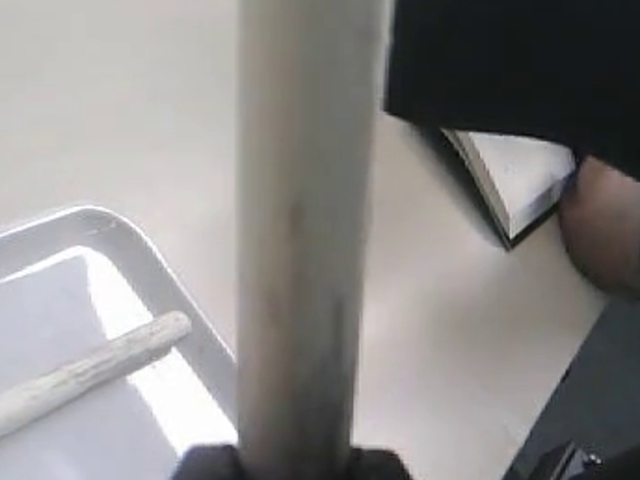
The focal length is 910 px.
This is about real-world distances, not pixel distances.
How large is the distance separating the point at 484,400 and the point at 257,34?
498 mm

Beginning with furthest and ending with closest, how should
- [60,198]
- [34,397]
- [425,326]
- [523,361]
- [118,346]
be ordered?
[523,361] → [425,326] → [60,198] → [118,346] → [34,397]

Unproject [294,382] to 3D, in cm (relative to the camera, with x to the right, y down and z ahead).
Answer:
(-0.3, 1.5, 9.5)

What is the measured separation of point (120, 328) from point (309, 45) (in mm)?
326

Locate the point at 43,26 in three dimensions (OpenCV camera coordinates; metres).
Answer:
(-0.142, -0.109, 0.472)

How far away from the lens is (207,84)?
1.790 feet

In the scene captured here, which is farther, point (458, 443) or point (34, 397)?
point (458, 443)

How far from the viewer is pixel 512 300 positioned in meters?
0.66

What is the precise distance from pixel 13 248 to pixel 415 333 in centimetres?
25.7

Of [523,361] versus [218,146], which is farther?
[523,361]

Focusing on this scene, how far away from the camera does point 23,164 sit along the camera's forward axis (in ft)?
1.33

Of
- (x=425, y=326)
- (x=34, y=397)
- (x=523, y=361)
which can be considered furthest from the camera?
(x=523, y=361)

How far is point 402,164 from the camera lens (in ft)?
2.17

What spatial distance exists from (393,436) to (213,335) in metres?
0.12

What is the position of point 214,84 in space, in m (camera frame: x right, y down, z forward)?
(-0.063, -0.093, 0.552)

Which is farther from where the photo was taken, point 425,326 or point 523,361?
point 523,361

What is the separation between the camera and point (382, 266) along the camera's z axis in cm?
56.3

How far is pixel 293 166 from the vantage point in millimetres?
84

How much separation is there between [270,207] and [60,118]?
37.8 centimetres

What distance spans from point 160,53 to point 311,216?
1.529ft

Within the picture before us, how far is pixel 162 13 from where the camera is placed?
556 millimetres

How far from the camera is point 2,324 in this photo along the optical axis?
34.8 centimetres

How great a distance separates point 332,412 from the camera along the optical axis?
0.10 metres
